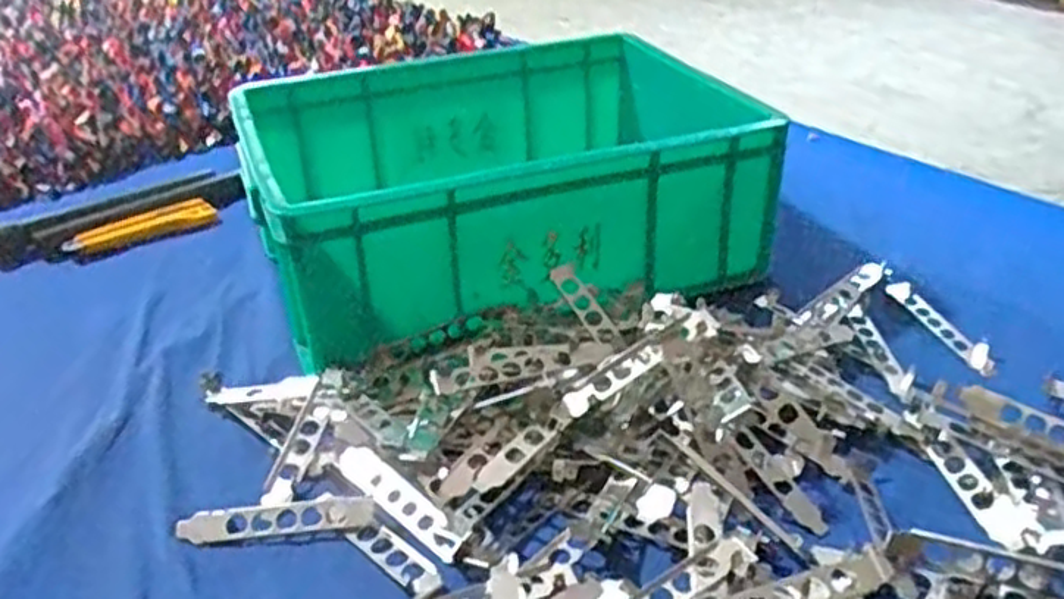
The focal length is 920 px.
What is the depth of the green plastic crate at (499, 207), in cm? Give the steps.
Endpoints: (257, 231), (788, 126)
True size: about 47.7 cm
Size in the image = sqrt((788 - 257)^2 + (231 - 126)^2) = 541 px
Distance = focal length * true size / size in the image = 920 * 47.7 / 541 = 81.1 cm
